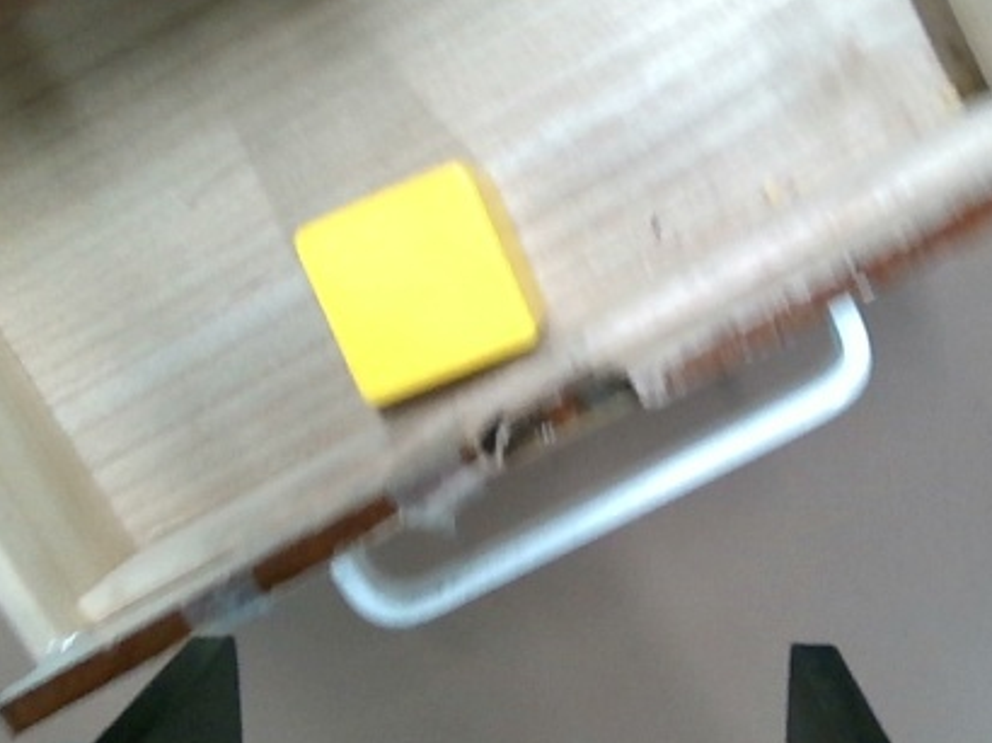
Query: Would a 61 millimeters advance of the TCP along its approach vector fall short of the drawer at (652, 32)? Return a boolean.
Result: True
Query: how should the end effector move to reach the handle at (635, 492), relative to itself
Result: 26 millimeters right, then 1 millimeter up, then 101 millimeters forward
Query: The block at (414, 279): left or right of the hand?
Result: Left
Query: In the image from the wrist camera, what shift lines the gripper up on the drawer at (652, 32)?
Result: 32 millimeters right, then 132 millimeters up
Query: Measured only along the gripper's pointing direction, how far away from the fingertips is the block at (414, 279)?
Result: Around 83 millimeters
